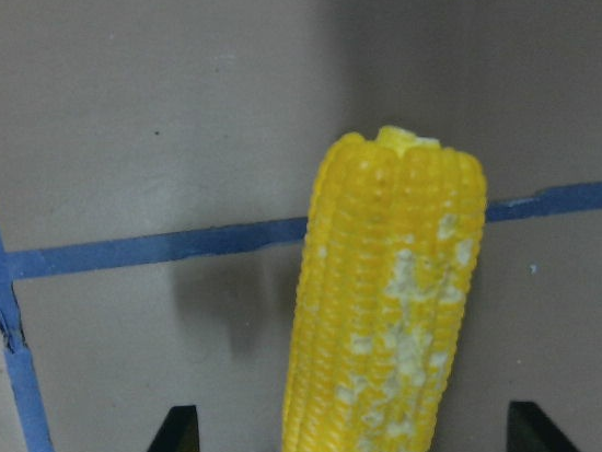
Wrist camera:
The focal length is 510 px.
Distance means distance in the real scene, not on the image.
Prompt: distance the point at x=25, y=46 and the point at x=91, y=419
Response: 136 mm

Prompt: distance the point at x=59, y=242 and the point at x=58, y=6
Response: 79 mm

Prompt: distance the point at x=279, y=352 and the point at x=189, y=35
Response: 116 mm

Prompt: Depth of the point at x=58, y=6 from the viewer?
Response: 166 mm

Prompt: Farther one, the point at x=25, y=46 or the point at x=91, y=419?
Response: the point at x=91, y=419

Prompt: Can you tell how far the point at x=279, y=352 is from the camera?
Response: 190 mm

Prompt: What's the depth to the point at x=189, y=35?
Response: 168 mm

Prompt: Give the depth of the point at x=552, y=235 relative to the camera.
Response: 183 mm

